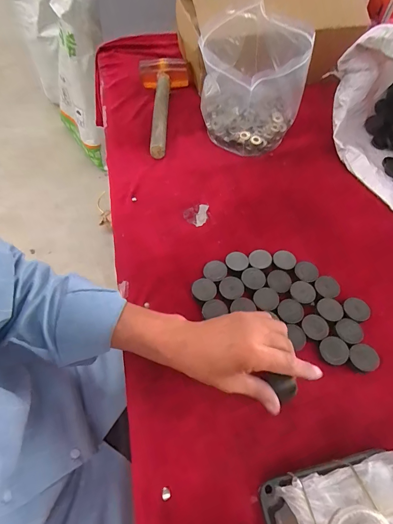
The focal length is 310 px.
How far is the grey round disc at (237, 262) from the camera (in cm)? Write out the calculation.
Edge pixels: (225, 262), (248, 262)
Real size across the line of sight ≈ 3.4 cm
Apparent size = 248 - 225 = 23 px
Distance = focal length · real size / apparent size = 310 · 3.4 / 23 = 45.8 cm
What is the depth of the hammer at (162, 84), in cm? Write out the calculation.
Edge pixels: (149, 59), (161, 158)
Real size across the line of sight ≈ 20.6 cm
Apparent size = √((161 - 149)² + (158 - 59)²) = 100 px
Distance = focal length · real size / apparent size = 310 · 20.6 / 100 = 63.9 cm
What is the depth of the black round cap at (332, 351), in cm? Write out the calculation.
Edge pixels: (319, 351), (349, 351)
Real size across the line of sight ≈ 3.6 cm
Apparent size = 349 - 319 = 30 px
Distance = focal length · real size / apparent size = 310 · 3.6 / 30 = 37.2 cm
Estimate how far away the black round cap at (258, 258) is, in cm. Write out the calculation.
Edge pixels: (248, 259), (272, 259)
Real size across the line of sight ≈ 3.4 cm
Apparent size = 272 - 248 = 24 px
Distance = focal length · real size / apparent size = 310 · 3.4 / 24 = 43.9 cm
